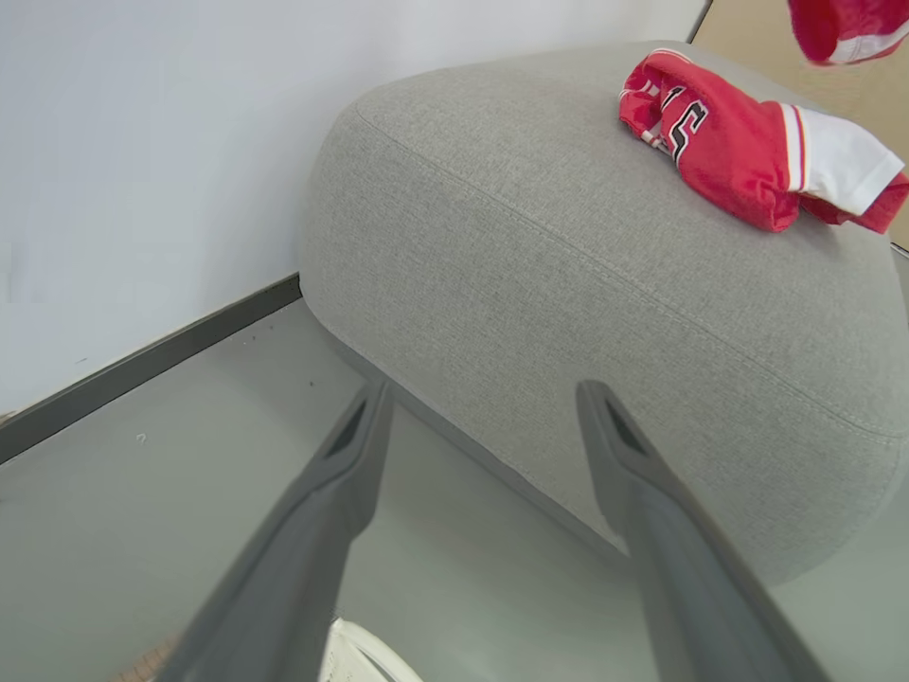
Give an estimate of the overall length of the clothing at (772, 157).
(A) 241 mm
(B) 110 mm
(A) 241 mm
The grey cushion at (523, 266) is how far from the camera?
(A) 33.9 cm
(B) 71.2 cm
(A) 33.9 cm
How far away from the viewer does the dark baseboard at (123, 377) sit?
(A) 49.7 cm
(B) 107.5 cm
(A) 49.7 cm
